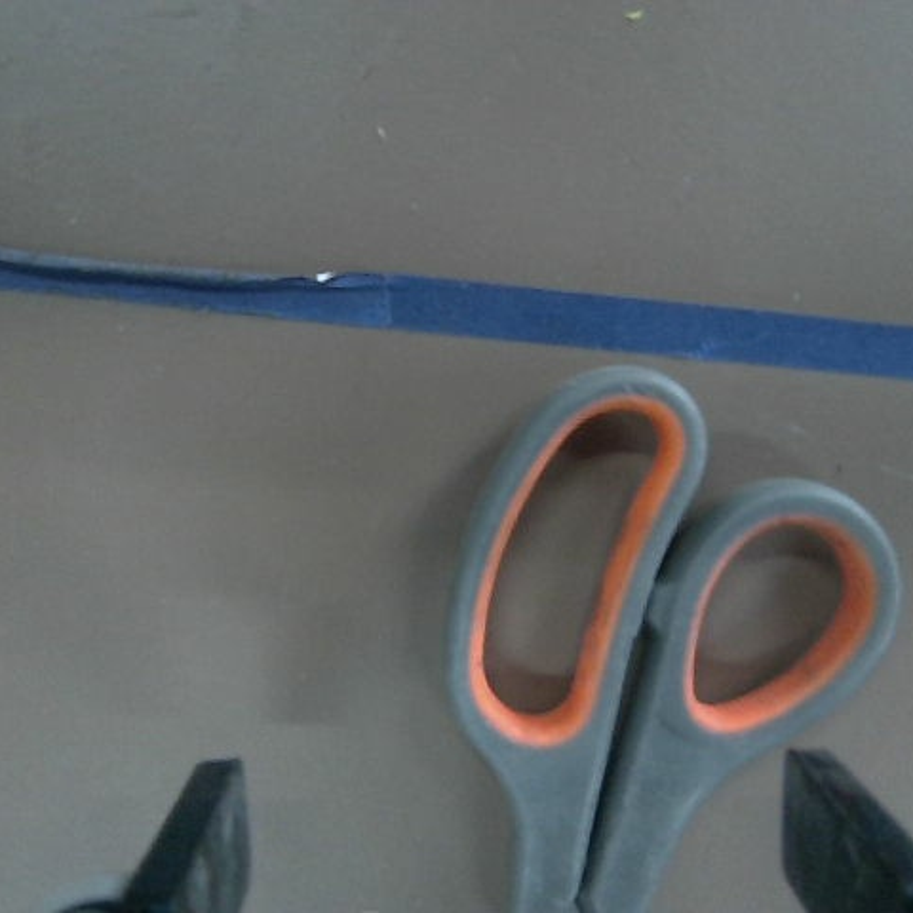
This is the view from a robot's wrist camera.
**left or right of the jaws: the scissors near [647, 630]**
right

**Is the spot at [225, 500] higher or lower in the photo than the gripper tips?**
higher

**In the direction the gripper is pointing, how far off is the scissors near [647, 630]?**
0.9 centimeters

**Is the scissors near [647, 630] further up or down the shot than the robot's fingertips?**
up

